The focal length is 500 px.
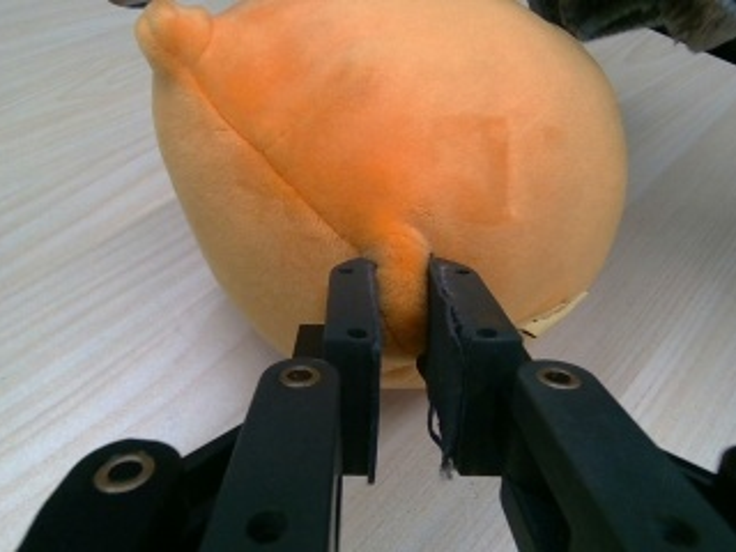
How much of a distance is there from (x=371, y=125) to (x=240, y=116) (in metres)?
0.027

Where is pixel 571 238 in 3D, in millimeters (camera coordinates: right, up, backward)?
(50, 9, -125)

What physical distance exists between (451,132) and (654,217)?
7.06 inches

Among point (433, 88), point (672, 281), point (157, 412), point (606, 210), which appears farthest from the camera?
point (672, 281)

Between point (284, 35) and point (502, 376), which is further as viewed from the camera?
point (284, 35)

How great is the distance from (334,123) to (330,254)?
2.7 centimetres

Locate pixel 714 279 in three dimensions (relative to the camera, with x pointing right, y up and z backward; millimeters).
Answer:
(149, -1, -217)

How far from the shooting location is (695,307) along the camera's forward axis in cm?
20.7

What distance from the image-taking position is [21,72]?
10.51 inches

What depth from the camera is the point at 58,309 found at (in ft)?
0.589

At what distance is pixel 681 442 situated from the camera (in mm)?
170

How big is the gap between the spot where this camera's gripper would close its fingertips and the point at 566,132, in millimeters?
55

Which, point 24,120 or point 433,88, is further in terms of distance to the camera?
point 24,120

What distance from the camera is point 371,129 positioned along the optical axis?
10.0 cm

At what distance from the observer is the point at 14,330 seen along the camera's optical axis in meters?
0.173

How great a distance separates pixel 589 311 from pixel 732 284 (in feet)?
0.232

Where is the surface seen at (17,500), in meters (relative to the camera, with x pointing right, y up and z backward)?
(-0.101, -0.065, -0.140)

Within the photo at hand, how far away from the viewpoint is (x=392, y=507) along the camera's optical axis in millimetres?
149

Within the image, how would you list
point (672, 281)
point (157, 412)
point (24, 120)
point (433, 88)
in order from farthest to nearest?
point (24, 120) → point (672, 281) → point (157, 412) → point (433, 88)

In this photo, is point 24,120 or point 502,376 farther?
point 24,120

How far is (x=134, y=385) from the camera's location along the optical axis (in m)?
0.165

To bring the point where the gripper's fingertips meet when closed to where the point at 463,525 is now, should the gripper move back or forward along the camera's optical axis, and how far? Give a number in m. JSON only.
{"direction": "forward", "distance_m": 0.035}

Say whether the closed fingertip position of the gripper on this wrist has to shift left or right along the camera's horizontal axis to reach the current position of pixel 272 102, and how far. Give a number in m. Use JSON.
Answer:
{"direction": "left", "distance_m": 0.027}

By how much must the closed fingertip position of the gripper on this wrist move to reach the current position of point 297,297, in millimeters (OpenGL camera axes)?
(-24, 1, -1)

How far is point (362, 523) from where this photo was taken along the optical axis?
0.477 feet

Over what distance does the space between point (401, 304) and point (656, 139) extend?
25.1 cm

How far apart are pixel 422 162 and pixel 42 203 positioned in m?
0.187
